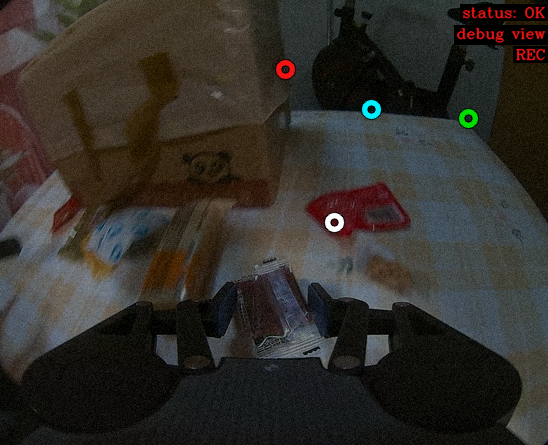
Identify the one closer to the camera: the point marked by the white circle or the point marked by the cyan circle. The point marked by the white circle
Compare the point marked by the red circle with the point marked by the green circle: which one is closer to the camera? The point marked by the red circle
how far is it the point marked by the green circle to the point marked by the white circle 1210 mm
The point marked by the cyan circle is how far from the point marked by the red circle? 1098 mm
